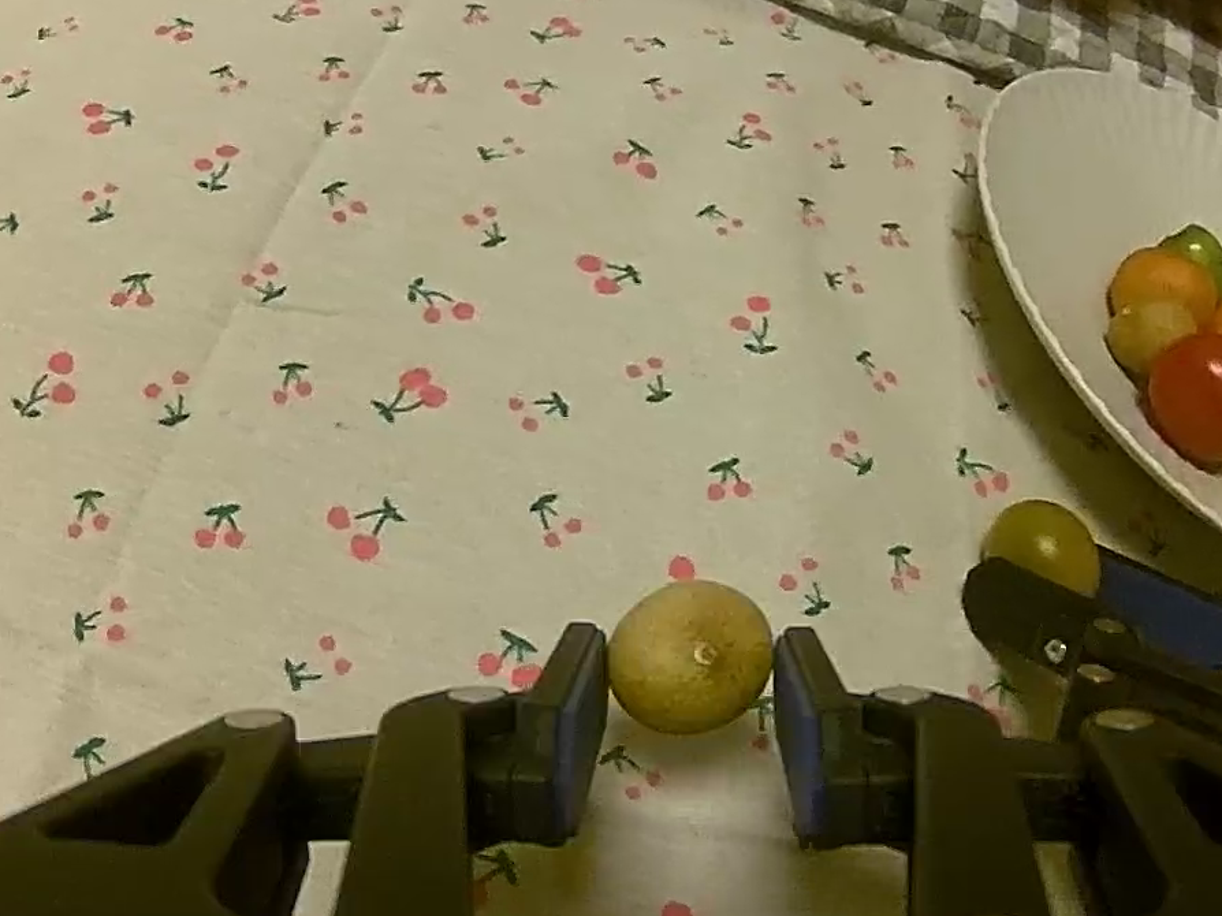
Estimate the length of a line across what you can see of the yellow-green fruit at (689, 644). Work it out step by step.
Actual size ≈ 2.4 cm
Opposite edges: (689, 581), (689, 733)
Size in pixels = 733 − 581 = 152 px
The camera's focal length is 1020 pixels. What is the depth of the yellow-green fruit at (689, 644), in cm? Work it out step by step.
Depth = focal length × actual size ÷ size in pixels = 1020 × 2.4 ÷ 152 = 16.1 cm
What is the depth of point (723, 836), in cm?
19.6
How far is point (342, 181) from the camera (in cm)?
26.1
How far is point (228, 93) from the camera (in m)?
0.265
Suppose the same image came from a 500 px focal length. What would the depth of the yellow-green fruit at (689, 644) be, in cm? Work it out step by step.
Depth = focal length × actual size ÷ size in pixels = 500 × 2.4 ÷ 152 = 7.9 cm
